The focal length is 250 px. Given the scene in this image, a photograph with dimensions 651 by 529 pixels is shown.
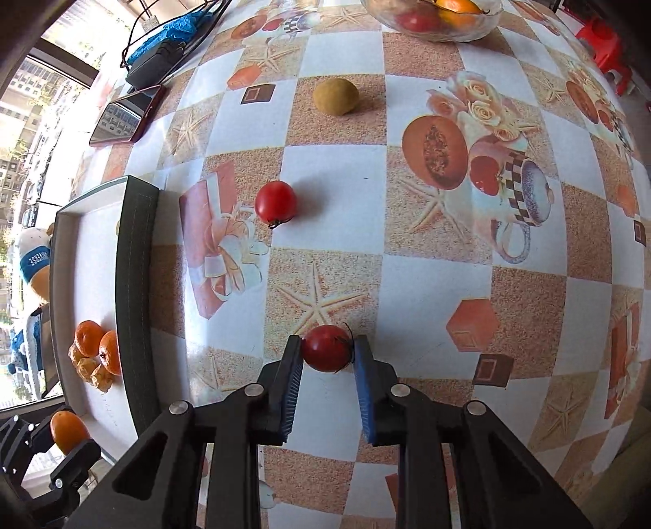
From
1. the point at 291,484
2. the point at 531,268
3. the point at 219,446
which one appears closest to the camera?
the point at 219,446

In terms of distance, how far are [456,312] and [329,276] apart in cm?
7.0

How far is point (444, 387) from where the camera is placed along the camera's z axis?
0.118 m

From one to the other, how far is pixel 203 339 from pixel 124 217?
3.90 inches

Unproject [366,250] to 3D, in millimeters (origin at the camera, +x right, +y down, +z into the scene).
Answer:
(19, -14, 127)

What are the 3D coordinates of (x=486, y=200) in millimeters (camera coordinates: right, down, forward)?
(87, -43, 114)

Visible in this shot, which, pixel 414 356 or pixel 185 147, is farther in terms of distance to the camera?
pixel 185 147

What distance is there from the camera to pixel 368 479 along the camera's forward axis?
0.124m

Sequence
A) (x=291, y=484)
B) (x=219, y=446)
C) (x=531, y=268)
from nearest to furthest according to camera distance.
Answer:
(x=219, y=446) < (x=531, y=268) < (x=291, y=484)

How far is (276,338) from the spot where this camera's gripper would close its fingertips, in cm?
3.1

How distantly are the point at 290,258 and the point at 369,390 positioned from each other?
8.2cm

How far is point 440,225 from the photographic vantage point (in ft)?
0.392

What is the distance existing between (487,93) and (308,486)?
0.985 feet

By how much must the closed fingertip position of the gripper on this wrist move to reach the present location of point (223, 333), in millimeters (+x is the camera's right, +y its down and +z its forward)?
(-65, -2, 12)

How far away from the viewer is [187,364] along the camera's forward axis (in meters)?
0.148

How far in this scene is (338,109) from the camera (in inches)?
4.57

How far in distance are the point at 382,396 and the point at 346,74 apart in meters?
0.186

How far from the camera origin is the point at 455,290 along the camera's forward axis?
11.8 cm

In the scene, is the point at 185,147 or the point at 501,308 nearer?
the point at 501,308

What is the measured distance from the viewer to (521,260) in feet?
0.360

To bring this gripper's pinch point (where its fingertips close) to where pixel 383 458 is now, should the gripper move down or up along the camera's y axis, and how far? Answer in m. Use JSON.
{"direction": "down", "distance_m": 0.075}

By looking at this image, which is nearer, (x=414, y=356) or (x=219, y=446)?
(x=219, y=446)

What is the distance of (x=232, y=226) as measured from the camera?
0.463 feet

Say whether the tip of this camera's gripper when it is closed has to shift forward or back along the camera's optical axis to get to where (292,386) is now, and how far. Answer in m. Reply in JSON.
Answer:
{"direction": "back", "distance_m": 0.042}

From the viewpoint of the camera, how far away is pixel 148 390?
0.142m

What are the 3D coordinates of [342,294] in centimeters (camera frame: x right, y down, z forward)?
(0.7, 0.8, 12.9)

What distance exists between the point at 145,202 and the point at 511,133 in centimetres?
25.5
